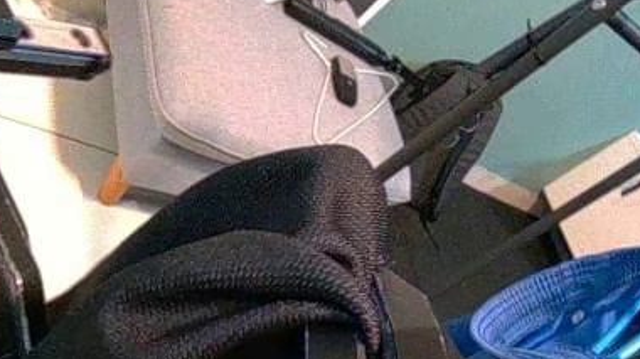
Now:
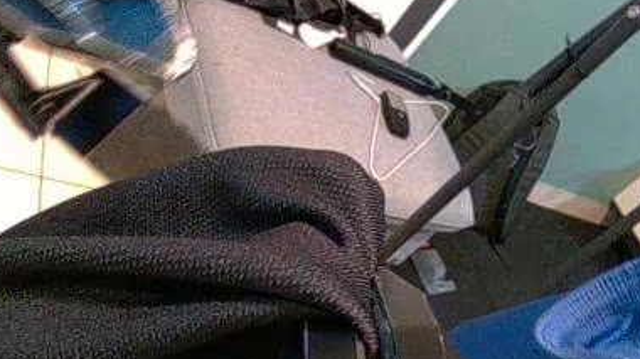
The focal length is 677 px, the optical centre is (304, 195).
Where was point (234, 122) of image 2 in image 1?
[179, 69]
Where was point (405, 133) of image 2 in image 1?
[352, 102]
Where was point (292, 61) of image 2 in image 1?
[245, 14]
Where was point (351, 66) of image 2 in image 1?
[305, 26]
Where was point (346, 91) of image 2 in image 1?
[297, 52]
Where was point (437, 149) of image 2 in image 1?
[381, 121]
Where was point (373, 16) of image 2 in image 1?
out of view
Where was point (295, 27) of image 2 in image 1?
out of view
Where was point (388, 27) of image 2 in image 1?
out of view
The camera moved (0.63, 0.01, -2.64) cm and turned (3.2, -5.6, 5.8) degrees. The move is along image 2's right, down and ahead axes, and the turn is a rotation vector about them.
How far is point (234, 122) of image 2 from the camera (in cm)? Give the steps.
Same point in image 1: (179, 69)
Lens distortion: small
Corrected for the turn = (179, 69) rotated by (-3.2, 5.6, -5.8) degrees = (237, 119)
Shift in x = 237 − 234 = 3 px, too small to triangulate
Estimated depth ≈ 96.0 cm
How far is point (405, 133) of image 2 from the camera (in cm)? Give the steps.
Same point in image 1: (352, 102)
Lens distortion: small
Corrected for the turn = (352, 102) rotated by (-3.2, 5.6, -5.8) degrees = (411, 132)
Shift in x = 411 − 405 = 6 px, too small to triangulate
Estimated depth ≈ 109.6 cm
